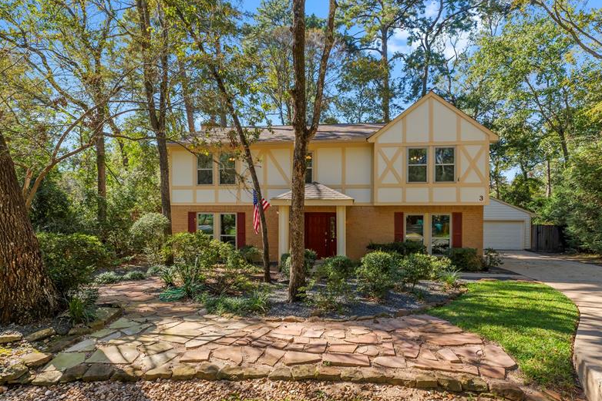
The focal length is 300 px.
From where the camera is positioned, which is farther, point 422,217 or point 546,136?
point 546,136

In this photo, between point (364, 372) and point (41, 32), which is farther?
point (41, 32)

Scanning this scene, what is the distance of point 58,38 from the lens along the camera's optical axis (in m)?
7.21

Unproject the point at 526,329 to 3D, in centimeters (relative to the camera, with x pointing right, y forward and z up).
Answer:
(380, 483, -219)

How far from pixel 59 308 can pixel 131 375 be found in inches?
107

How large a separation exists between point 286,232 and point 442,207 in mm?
6424

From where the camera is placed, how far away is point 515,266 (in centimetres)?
1211

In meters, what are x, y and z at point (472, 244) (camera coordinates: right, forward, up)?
(6.92, 11.87, -1.81)

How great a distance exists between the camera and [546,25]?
17.8 meters

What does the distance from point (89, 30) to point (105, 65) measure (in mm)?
1166

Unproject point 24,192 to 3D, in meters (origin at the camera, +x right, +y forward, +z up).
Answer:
(-5.54, 6.20, 0.13)

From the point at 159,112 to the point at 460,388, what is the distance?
360 inches

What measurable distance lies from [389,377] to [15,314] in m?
5.87

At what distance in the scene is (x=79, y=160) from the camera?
49.5ft

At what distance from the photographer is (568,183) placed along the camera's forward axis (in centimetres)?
1550

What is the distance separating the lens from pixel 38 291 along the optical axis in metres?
5.03

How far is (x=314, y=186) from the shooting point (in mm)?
12147

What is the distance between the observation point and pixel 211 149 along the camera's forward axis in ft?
36.7

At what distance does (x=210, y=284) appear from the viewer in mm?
7619

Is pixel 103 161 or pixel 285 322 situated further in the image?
pixel 103 161

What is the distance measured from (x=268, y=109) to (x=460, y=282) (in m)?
7.20

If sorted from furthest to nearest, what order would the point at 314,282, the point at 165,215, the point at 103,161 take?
the point at 103,161, the point at 165,215, the point at 314,282

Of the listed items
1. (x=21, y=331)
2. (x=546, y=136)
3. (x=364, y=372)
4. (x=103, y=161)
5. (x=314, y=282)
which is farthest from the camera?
(x=546, y=136)
